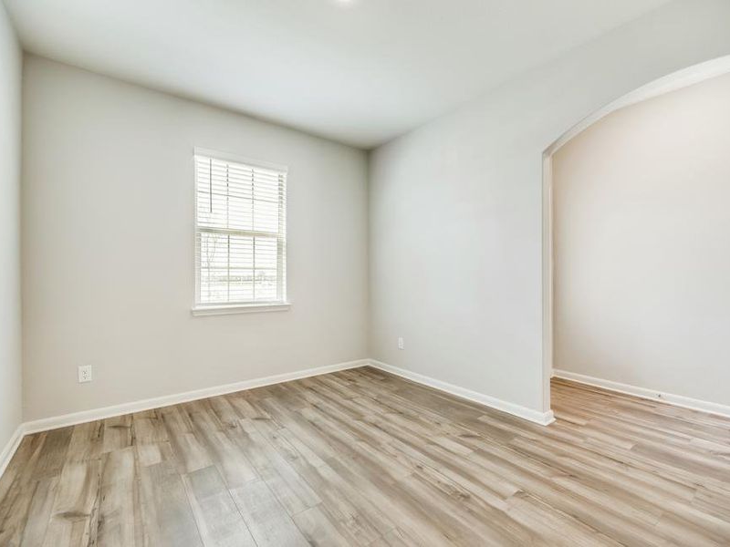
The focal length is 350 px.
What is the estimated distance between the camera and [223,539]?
1.52 meters

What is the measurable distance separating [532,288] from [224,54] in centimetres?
295

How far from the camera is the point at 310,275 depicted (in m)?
4.07

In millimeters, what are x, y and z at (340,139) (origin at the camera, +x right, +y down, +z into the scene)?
(-292, -1609, 4184)

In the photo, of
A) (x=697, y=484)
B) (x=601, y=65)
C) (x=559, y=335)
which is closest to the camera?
(x=697, y=484)

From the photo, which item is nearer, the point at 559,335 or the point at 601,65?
the point at 601,65

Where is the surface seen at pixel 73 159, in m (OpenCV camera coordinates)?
(-2.27, -0.89, 2.70)

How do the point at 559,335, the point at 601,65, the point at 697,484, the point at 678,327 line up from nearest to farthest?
the point at 697,484 < the point at 601,65 < the point at 678,327 < the point at 559,335

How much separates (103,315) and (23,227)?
0.83 metres

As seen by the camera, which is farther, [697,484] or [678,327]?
[678,327]

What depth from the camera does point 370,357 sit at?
4548mm

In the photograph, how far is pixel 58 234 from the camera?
2637 mm

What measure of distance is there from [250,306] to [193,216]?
3.36ft

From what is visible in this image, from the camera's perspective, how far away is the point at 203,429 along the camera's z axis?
261 centimetres

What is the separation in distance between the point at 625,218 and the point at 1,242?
501 centimetres

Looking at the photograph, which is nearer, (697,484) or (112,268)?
(697,484)

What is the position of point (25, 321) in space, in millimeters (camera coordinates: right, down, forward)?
(-2475, 348, 2520)

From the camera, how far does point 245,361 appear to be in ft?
11.7

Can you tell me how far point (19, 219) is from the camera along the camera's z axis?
247cm

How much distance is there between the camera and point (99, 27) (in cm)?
230

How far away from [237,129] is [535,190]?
9.30 feet

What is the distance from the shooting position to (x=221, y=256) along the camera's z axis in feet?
11.3

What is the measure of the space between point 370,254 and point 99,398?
3090 mm
